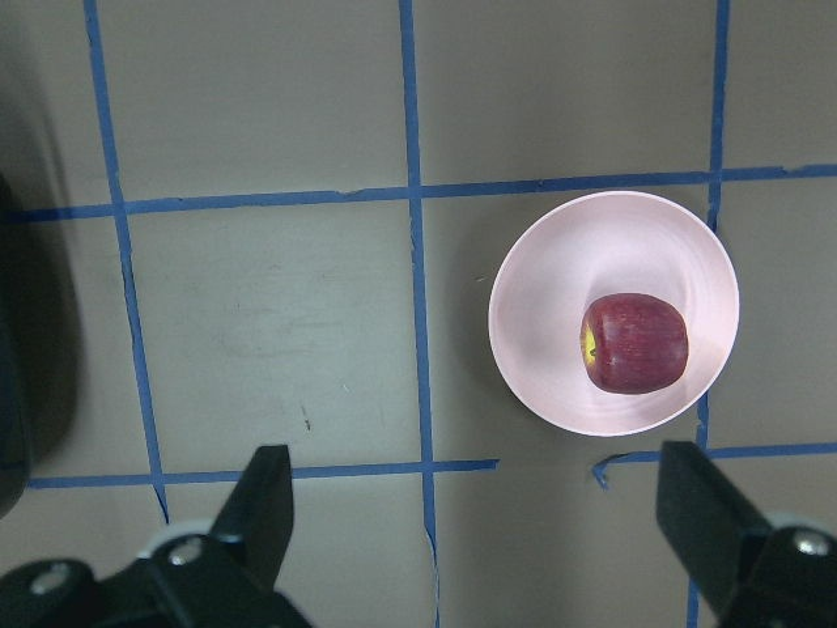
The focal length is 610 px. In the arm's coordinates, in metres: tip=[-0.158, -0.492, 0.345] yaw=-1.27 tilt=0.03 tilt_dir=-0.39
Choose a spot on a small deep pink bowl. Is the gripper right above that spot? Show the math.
Small deep pink bowl: at (606, 242)
Going straight down, the gripper lands at: (445, 280)
Gap right in the image ≈ 0.129 m
Gap up in the image ≈ 0.028 m
Image right, in the arm's axes = (cos(yaw), sin(yaw)) = (cos(-1.27), sin(-1.27)) = (0.296, -0.955)
Image up, in the arm's axes = (-sin(yaw), cos(yaw)) = (0.955, 0.296)
Move = gap right × image right + gap up × image up = 0.129 × (0.296, -0.955) + 0.028 × (0.955, 0.296) = (0.065, -0.115) m
Goal = tip + move = (-0.158, -0.492) + (0.065, -0.115) = (-0.093, -0.607) m
Length of the move = √(0.065² + (-0.115)²) = 0.132 m
Lined up (within 0.02 m)? 0.132 ≥ 0.02, so no
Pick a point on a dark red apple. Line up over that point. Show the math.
Dark red apple: at (634, 340)
Going straight down, the gripper lands at: (445, 280)
Gap right in the image ≈ 0.132 m
Gap up in the image ≈ -0.036 m
Image right, in the arm's axes = (cos(yaw), sin(yaw)) = (cos(-1.27), sin(-1.27)) = (0.296, -0.955)
Image up, in the arm's axes = (-sin(yaw), cos(yaw)) = (0.955, 0.296)
Move = gap right × image right + gap up × image up = 0.132 × (0.296, -0.955) + (-0.036) × (0.955, 0.296) = (0.005, -0.137) m
Goal = tip + move = (-0.158, -0.492) + (0.005, -0.137) = (-0.153, -0.629) m
Length of the move = √(0.005² + (-0.137)²) = 0.137 m
Lined up to begin with (within 0.02 m)? 0.137 ≥ 0.02, so no
